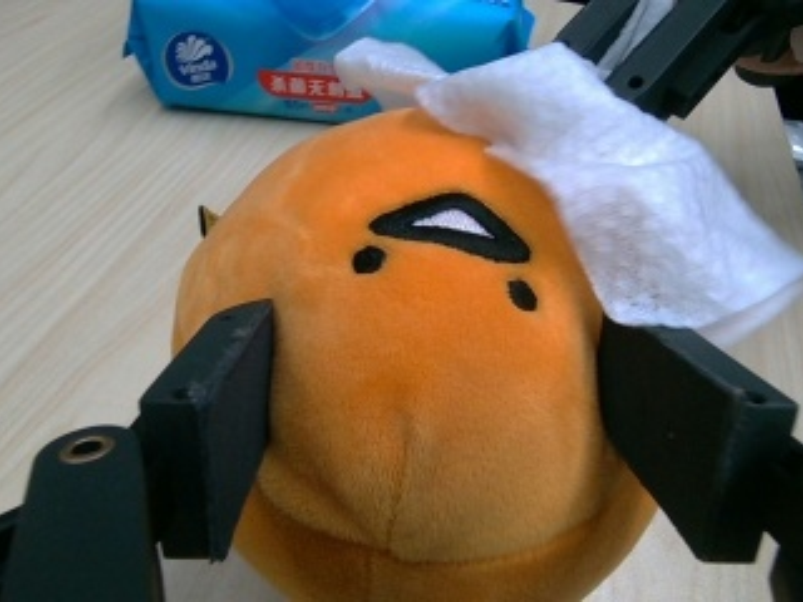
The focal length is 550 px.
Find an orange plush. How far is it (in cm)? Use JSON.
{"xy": [445, 490], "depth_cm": 7.5}
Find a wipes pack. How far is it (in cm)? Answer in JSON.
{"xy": [232, 56], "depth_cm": 27.1}
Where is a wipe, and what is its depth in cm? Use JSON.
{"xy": [688, 267], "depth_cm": 9.1}
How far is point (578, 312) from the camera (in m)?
0.087
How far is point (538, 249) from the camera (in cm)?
9.0
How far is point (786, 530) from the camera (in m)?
0.062
